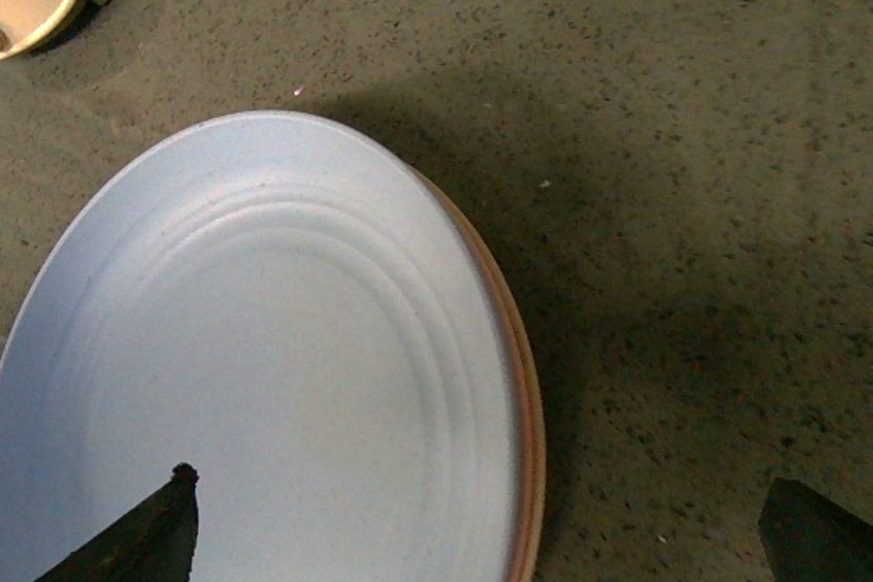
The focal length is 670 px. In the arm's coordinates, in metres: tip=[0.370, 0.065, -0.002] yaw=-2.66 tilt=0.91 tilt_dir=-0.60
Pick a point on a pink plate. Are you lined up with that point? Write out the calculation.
Pink plate: at (527, 443)
Where the gripper would land if lowered straight down: (629, 509)
Error right in the image ≈ -0.016 m
Error up in the image ≈ 0.015 m
Image right, in the arm's axes = (cos(yaw), sin(yaw)) = (cos(-2.66), sin(-2.66)) = (-0.886, -0.463)
Image up, in the arm's axes = (-sin(yaw), cos(yaw)) = (0.463, -0.886)
Move = error right × image right + error up × image up = -0.016 × (-0.886, -0.463) + 0.015 × (0.463, -0.886) = (0.021, -0.006) m
New position = tip + move = (0.370, 0.065) + (0.021, -0.006) = (0.391, 0.059) m
Distance to move = √(0.021² + (-0.006)²) = 0.022 m
Lined up (within 0.02 m)? 0.022 ≥ 0.02, so no
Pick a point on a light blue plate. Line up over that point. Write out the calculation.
Light blue plate: at (258, 460)
Where the gripper would land if lowered straight down: (629, 509)
Error right in the image ≈ -0.115 m
Error up in the image ≈ 0.015 m
Image right, in the arm's axes = (cos(yaw), sin(yaw)) = (cos(-2.66), sin(-2.66)) = (-0.886, -0.463)
Image up, in the arm's axes = (-sin(yaw), cos(yaw)) = (0.463, -0.886)
Move = error right × image right + error up × image up = -0.115 × (-0.886, -0.463) + 0.015 × (0.463, -0.886) = (0.109, 0.040) m
New position = tip + move = (0.370, 0.065) + (0.109, 0.040) = (0.479, 0.105) m
Distance to move = √(0.109² + 0.040²) = 0.116 m
Already lined up (within 0.02 m)? 0.116 ≥ 0.02, so no
